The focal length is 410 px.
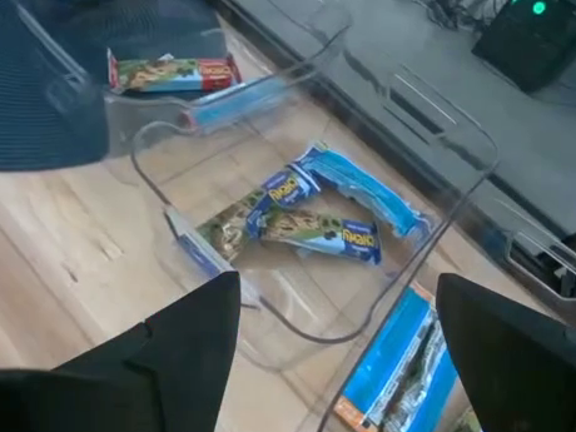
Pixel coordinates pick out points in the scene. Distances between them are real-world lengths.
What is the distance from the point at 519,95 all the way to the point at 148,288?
2.65 metres

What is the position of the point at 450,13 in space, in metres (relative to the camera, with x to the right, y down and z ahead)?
(1.081, -1.352, 2.668)

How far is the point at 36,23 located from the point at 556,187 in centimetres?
223.0

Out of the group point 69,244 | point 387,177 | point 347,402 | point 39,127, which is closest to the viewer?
point 347,402

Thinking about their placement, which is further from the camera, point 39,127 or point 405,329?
point 39,127

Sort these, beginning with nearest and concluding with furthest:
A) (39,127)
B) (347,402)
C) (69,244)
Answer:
1. (347,402)
2. (69,244)
3. (39,127)

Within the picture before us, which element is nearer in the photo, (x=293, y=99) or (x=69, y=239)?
(x=69, y=239)

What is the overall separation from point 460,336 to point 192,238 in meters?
0.26

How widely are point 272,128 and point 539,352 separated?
0.38 metres

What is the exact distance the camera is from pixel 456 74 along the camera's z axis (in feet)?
7.64

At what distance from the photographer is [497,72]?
247.2 centimetres

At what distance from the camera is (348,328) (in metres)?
0.32

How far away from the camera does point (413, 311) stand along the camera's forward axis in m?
0.33

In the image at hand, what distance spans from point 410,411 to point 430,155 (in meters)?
0.25

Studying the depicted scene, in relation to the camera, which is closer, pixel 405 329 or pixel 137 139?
pixel 405 329

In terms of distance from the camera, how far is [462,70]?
237.7 cm

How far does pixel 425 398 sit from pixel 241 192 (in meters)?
0.22

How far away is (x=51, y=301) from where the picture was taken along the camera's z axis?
0.916 ft

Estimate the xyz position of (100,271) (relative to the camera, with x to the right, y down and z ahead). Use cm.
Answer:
(-13.5, 4.0, 29.9)

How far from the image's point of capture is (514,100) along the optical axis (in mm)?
2320

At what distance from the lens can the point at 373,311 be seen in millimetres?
339

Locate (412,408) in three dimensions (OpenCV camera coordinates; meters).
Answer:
(0.088, 0.136, 0.283)

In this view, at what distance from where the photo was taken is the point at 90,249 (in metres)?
0.31
